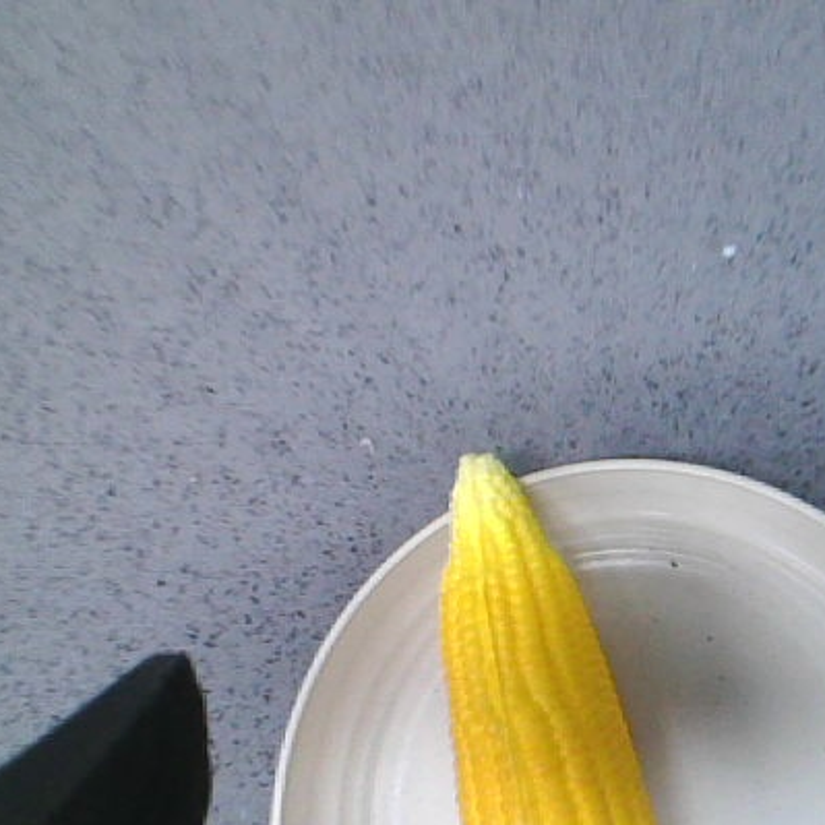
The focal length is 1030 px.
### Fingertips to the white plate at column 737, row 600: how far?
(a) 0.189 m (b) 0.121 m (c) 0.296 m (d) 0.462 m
a

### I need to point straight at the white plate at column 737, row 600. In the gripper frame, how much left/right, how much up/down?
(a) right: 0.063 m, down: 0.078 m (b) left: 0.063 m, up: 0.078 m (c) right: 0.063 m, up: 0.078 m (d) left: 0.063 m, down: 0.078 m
a

